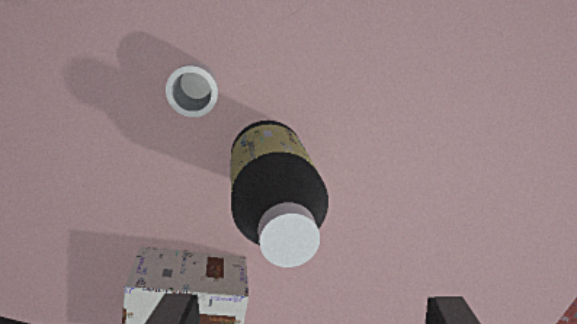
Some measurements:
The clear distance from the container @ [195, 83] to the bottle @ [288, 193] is 32mm.
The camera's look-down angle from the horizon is 70°.
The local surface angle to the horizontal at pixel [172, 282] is 89°.
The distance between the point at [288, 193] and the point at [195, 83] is 134mm.
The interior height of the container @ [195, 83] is 39mm.
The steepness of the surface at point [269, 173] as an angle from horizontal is 60°.
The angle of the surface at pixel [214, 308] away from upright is 90°.
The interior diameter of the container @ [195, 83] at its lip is 25mm.
